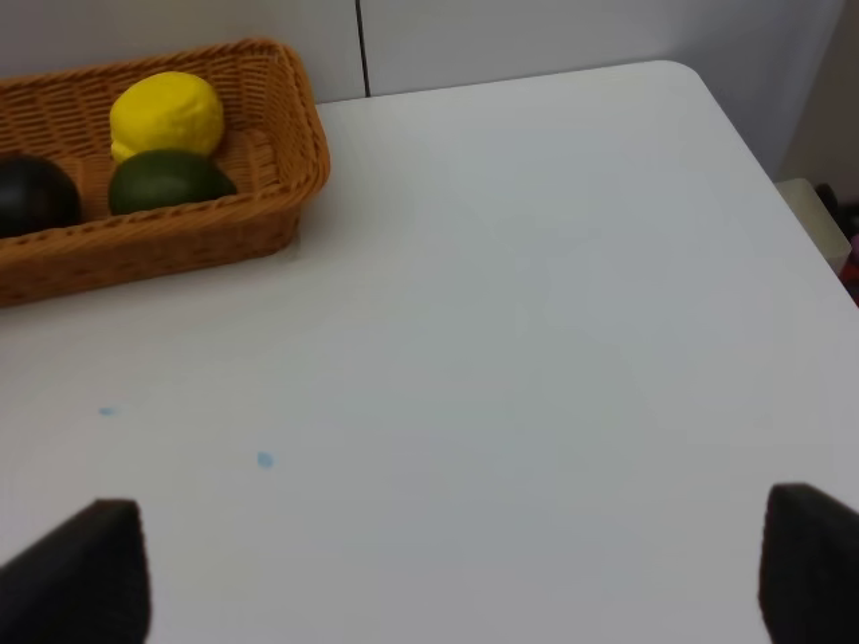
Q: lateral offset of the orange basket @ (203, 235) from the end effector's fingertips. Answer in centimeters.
left 13.8cm

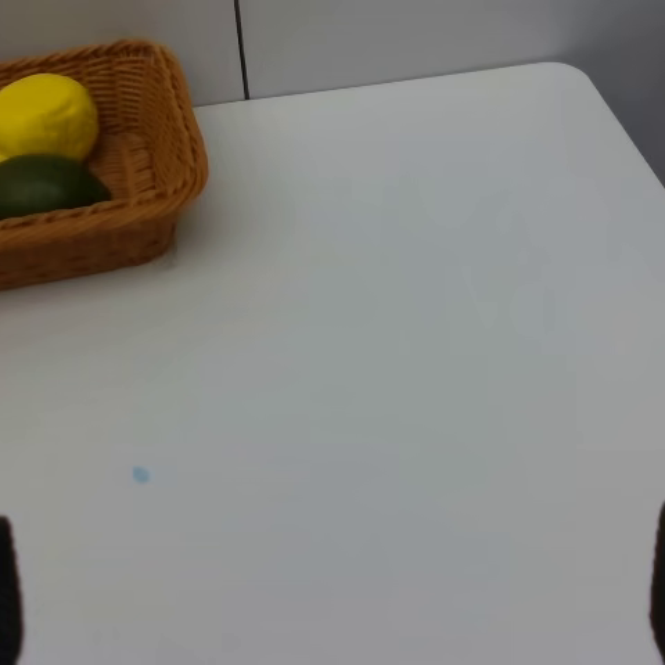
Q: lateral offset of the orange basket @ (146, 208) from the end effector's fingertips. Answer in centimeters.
left 9.4cm

